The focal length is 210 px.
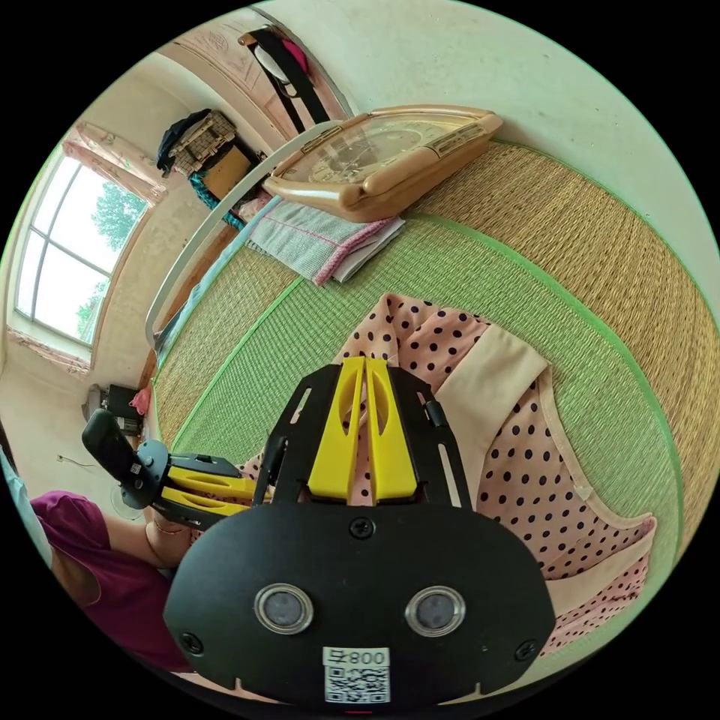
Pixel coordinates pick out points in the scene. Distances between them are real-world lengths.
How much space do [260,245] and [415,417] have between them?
38.6 centimetres

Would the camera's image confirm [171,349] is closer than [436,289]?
No

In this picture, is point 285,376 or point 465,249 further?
point 285,376

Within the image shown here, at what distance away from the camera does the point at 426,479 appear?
6.1cm

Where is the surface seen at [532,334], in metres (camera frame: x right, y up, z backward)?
(0.142, 0.026, -0.137)

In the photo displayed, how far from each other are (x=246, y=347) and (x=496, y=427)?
307mm

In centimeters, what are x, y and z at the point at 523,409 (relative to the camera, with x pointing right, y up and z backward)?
(12.3, -3.2, -12.6)

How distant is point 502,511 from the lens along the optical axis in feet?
0.368

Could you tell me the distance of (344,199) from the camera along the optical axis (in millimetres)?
172

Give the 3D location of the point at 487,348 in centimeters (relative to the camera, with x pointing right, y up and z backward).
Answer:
(9.7, 1.3, -14.0)

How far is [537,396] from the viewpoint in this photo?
0.124 m

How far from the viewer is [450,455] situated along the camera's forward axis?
0.069m

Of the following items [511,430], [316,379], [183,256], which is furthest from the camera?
[183,256]

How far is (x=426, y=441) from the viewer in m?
0.073

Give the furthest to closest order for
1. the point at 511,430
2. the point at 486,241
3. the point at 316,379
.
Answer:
the point at 486,241 > the point at 511,430 > the point at 316,379

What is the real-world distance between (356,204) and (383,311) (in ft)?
0.396

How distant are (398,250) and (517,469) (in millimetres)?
232

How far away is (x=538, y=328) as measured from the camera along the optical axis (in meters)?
0.135

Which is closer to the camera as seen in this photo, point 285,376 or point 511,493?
point 511,493

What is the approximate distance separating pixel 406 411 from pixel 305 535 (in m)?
0.060

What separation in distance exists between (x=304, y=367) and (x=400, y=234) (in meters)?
0.187

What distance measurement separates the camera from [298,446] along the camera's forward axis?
0.231ft

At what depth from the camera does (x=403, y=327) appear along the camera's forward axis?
0.173 meters
